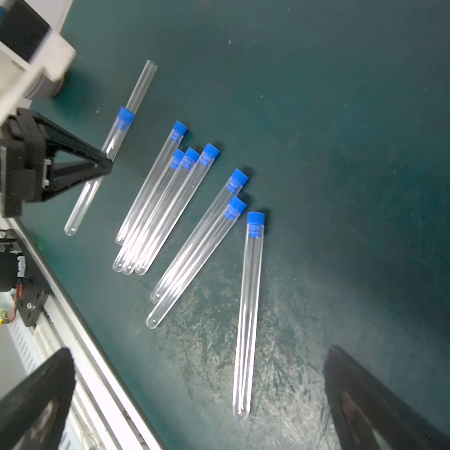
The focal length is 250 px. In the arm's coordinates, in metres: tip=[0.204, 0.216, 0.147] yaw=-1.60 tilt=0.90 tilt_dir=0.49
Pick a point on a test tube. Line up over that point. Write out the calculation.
Test tube: pixel (255, 218)
Going straight down, the gripper lands at: (284, 329)
Offset right in the picture ~ -0.014 m
Offset up in the picture ~ 0.088 m
Picture right, in the arm's axes = (cos(yaw), sin(yaw)) = (cos(-1.60), sin(-1.60)) = (-0.029, -1.000)
Picture up, in the arm's axes = (-sin(yaw), cos(yaw)) = (1.000, -0.029)
Move = offset right * picture right + offset up * picture up = -0.014 * (-0.029, -1.000) + 0.088 * (1.000, -0.029) = (0.088, 0.011) m
New position = tip + move = (0.204, 0.216) + (0.088, 0.011) = (0.292, 0.227) m
Length of the move = sqrt(0.088**2 + 0.011**2) = 0.089 m
Lined up before the move (within 0.02 m)? 0.089 >= 0.02, so no
